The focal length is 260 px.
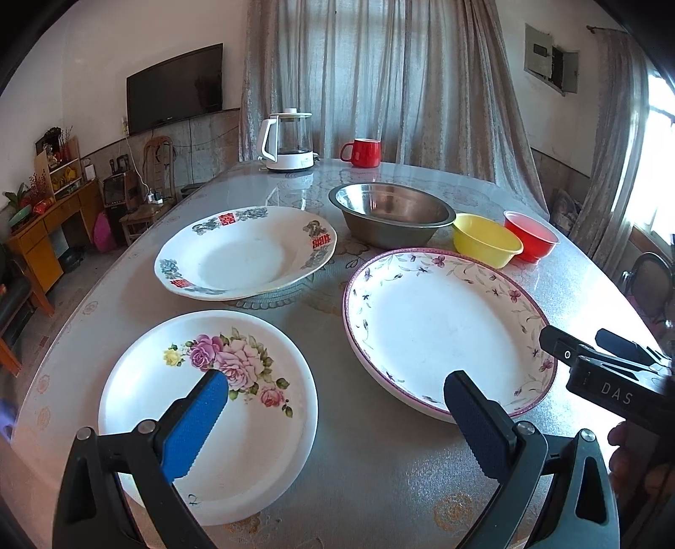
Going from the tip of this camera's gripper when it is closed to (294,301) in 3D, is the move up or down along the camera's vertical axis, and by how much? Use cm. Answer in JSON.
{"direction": "up", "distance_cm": 2.9}

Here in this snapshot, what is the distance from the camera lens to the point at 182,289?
0.635 feet

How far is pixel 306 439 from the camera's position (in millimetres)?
119

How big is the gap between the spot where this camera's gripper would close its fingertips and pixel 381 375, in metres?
0.036

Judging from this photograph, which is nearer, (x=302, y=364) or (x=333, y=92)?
(x=302, y=364)

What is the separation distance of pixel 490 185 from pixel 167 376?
3.376ft

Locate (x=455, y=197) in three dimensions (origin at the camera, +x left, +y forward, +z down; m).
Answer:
(-0.296, 0.561, -0.242)

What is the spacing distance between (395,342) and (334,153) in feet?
6.050

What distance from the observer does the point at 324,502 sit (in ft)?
0.369

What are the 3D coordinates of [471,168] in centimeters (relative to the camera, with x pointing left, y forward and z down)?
(-97.4, 150.8, -90.3)

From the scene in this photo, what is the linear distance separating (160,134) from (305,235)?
89.75 inches

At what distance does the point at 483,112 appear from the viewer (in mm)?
1261

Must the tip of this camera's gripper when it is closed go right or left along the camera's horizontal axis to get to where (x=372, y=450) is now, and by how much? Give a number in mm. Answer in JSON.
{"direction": "right", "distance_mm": 23}

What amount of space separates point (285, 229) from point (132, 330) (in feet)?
0.711

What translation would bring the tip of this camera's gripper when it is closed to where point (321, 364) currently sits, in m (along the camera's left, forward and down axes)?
(0.010, 0.060, 0.017)

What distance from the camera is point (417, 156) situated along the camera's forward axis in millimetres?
1678

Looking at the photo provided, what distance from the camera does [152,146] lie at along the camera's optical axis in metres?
1.523

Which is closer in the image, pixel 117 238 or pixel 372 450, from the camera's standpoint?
pixel 372 450

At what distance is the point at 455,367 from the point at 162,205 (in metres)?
2.208

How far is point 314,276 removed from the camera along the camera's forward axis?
27.5cm

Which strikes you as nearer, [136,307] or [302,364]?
[302,364]

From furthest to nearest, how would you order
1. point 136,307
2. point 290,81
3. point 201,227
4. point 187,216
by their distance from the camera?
point 290,81 → point 187,216 → point 201,227 → point 136,307

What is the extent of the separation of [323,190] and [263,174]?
0.731 feet

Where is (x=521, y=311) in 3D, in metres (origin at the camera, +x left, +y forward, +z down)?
(-0.197, 0.224, 0.017)

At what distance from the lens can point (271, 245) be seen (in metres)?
0.307

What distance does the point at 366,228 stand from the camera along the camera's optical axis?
11.83 inches

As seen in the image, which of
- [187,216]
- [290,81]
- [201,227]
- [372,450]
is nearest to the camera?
[372,450]
